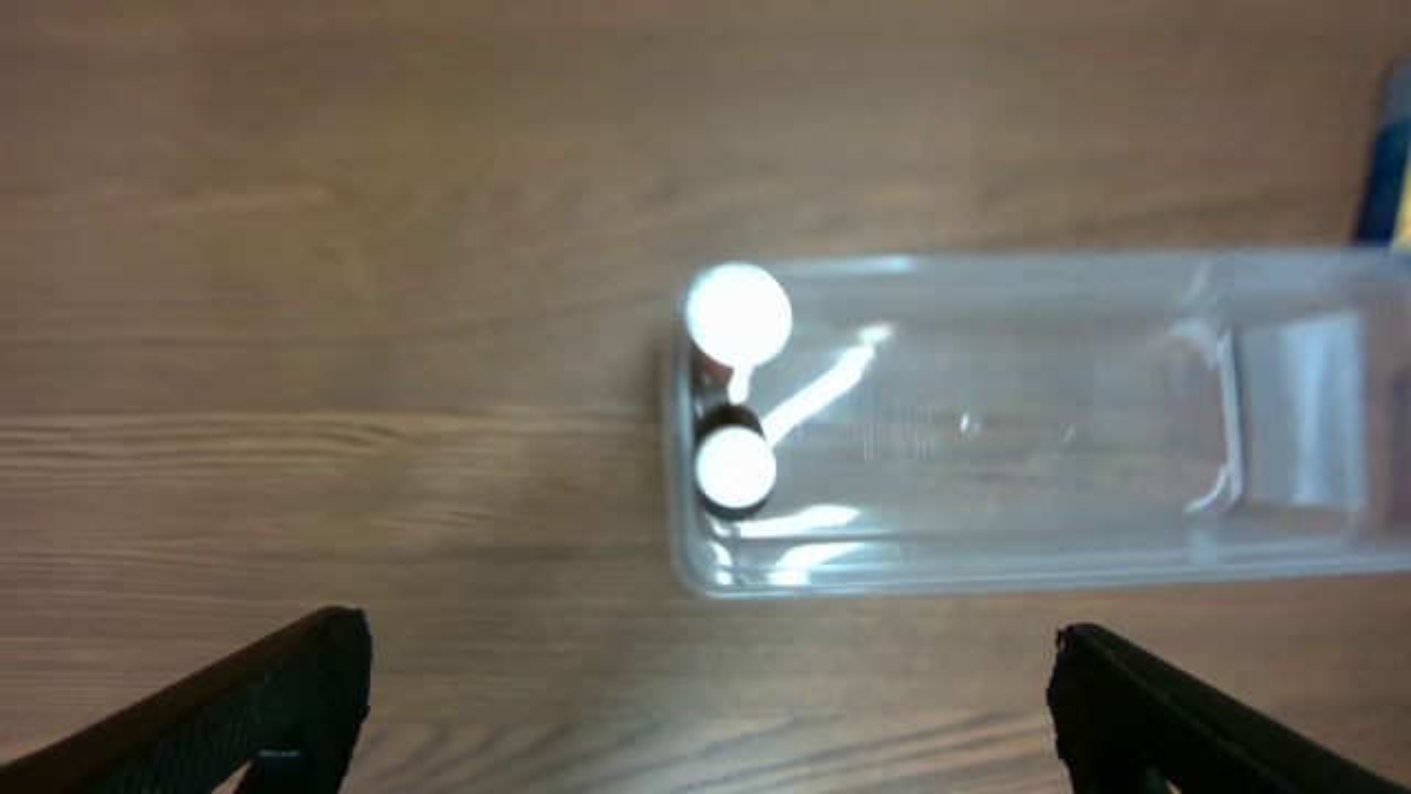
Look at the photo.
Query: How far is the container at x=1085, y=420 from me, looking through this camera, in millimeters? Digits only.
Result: 389
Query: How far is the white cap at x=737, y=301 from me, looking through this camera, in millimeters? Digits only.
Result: 243
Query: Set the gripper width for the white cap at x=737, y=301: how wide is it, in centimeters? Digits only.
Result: 4
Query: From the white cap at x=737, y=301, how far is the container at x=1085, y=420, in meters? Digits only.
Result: 0.25
